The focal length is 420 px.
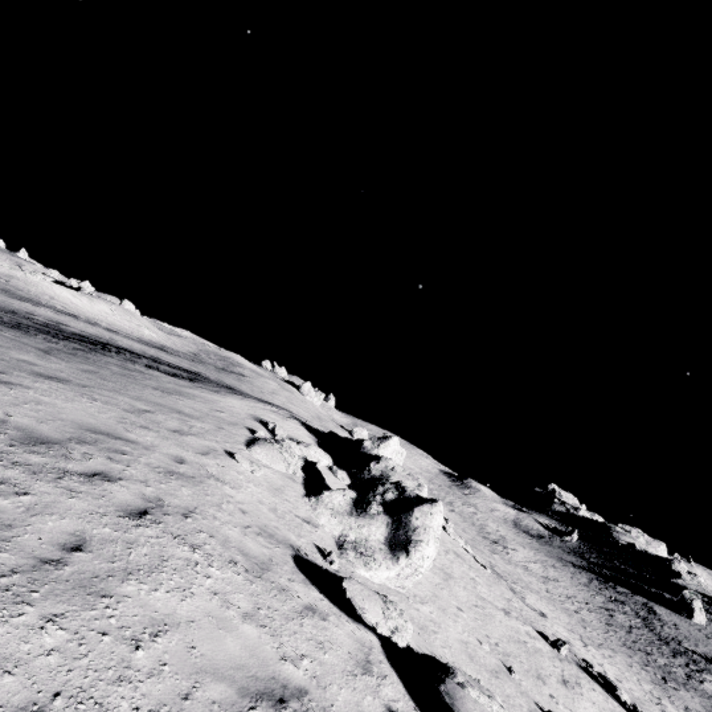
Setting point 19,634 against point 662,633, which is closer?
point 19,634

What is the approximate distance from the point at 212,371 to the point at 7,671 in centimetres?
3963

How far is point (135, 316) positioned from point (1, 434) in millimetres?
44372

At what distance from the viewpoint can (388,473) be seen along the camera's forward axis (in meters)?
16.5

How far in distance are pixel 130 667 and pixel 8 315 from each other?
57.9 feet

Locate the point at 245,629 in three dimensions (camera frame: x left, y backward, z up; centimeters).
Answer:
(141, -536, -346)

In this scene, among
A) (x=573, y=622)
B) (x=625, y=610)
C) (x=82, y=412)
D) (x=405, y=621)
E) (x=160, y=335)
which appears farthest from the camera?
(x=625, y=610)

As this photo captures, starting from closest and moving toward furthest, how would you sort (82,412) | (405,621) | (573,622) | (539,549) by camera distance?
1. (405,621)
2. (82,412)
3. (573,622)
4. (539,549)

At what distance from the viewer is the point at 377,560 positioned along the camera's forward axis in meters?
11.0

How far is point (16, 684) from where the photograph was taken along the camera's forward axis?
3.13 metres

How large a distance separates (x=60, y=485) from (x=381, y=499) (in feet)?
28.5

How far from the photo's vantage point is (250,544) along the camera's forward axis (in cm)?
758

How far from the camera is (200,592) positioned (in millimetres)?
5443

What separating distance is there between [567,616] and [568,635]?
11.6 meters

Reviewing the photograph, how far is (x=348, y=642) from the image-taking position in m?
6.81

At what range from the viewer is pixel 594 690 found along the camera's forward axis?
1624 cm

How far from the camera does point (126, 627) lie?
4.16 metres

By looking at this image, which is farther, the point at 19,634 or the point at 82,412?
the point at 82,412

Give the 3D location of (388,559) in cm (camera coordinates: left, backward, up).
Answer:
(-83, -1117, -532)

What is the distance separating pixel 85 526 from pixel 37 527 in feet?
1.85

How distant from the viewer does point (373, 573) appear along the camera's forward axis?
10.6 meters

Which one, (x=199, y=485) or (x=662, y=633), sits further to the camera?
(x=662, y=633)

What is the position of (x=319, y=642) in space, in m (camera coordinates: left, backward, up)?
(0.54, -6.23, -4.20)
